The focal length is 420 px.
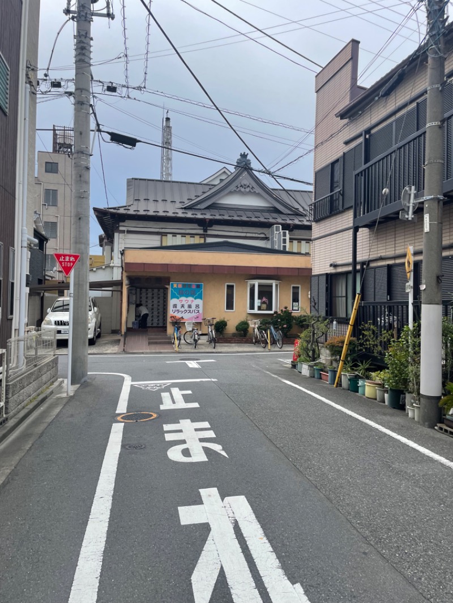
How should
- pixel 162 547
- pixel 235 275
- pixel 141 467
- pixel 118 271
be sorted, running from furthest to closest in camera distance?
pixel 118 271
pixel 235 275
pixel 141 467
pixel 162 547

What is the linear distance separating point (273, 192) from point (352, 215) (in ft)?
57.6

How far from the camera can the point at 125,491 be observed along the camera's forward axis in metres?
3.95

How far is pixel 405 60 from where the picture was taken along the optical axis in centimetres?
879

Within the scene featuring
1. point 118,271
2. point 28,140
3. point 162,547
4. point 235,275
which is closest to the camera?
point 162,547

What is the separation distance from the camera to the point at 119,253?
2394cm

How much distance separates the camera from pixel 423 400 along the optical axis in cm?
612

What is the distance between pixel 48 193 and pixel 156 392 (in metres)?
34.9

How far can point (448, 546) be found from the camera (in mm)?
3061

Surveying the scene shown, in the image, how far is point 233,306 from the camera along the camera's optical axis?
2047 cm

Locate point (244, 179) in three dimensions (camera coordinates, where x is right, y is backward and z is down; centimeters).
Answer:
(117, -2689, -777)

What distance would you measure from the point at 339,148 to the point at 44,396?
9830 mm

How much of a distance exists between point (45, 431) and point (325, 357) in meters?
6.78

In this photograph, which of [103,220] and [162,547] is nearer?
[162,547]

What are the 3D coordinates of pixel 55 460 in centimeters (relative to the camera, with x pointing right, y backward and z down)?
(-194, -481, 181)

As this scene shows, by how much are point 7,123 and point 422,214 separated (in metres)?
7.90

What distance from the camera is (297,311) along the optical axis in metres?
20.9

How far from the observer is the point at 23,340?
6930 mm

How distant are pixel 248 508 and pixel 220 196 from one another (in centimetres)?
2394

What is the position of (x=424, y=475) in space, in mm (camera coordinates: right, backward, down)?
(2034, -4348, 1784)

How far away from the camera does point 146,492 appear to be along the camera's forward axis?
155 inches

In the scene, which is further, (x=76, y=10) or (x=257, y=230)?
(x=257, y=230)

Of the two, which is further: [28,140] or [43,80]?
[43,80]
